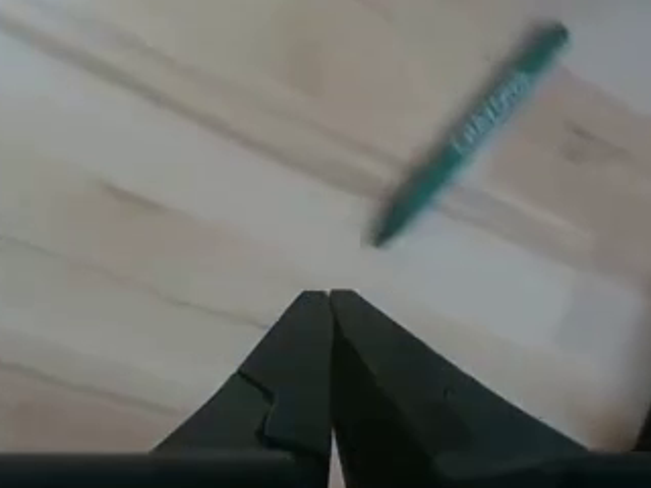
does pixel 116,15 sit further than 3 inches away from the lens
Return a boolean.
true
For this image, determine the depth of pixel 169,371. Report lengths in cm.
18.4 centimeters
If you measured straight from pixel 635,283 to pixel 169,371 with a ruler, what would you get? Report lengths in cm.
16.4 centimeters
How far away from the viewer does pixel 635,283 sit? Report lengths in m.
0.243 meters
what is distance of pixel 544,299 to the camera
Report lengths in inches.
9.0 inches
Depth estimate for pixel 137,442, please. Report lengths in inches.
7.3 inches
